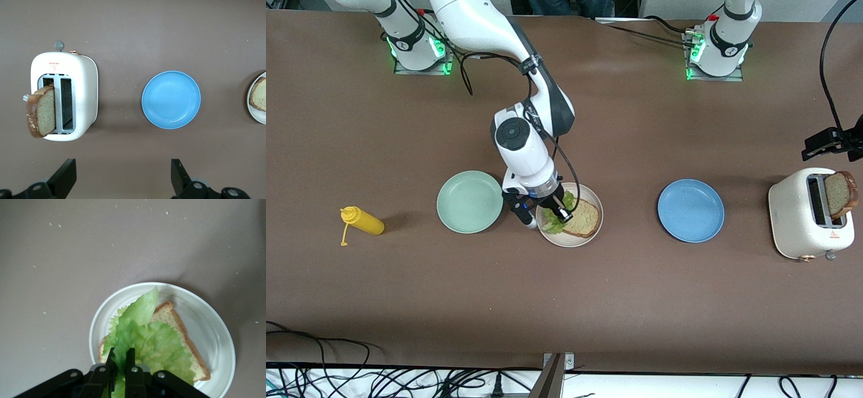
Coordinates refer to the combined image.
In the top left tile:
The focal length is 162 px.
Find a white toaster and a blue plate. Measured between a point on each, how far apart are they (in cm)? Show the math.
White toaster: pixel (81, 95), depth ≈ 39.0 cm
Blue plate: pixel (171, 100), depth ≈ 55.4 cm
Gap across the image ≈ 25.8 cm
Depth gap = 55.4 - 39.0 = 16.4 cm
Total distance = √(gap across the image² + depth gap²) = √(25.8² + 16.4²) = 30.6 cm
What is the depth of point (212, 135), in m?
0.588
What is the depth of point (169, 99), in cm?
55.3
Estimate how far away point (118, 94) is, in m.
0.553
